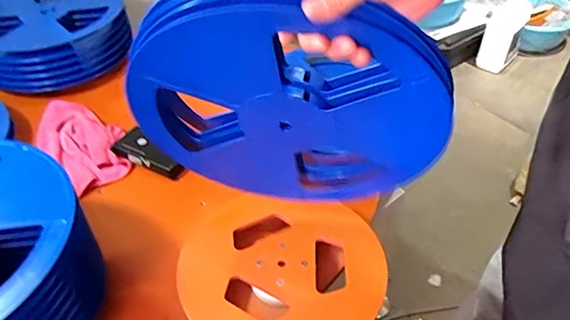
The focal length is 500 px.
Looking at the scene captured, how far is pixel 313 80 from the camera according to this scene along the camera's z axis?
19.30 inches

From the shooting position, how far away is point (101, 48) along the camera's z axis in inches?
38.80

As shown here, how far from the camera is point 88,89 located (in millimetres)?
1006

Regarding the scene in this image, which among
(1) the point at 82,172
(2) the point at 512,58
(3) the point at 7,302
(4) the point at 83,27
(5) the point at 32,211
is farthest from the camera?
(2) the point at 512,58

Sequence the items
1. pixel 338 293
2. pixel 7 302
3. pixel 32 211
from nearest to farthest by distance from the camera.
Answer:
1. pixel 7 302
2. pixel 32 211
3. pixel 338 293

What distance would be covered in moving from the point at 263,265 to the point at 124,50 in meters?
0.596

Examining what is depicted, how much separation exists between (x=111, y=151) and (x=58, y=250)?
33.5 cm

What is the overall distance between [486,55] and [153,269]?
60.75 inches

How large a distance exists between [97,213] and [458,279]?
0.837 metres

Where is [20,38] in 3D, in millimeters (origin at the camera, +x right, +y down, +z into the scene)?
(-497, -228, 932)

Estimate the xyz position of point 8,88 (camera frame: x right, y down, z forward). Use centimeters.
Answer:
(-53.1, -13.7, 95.5)

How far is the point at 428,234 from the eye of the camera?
1501 mm

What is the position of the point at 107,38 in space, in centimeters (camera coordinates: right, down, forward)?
(-35.2, -24.2, 98.6)

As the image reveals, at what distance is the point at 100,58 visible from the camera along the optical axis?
0.994 meters

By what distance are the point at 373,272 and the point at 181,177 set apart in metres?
0.366

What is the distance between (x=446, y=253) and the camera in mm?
1442

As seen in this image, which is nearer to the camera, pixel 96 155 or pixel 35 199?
pixel 35 199

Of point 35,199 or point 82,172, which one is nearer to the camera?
point 35,199

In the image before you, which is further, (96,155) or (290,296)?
(96,155)

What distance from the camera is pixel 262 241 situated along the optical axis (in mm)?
696

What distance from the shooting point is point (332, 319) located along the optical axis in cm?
60.4

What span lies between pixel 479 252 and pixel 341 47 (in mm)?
1170

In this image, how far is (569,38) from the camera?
1.875 m
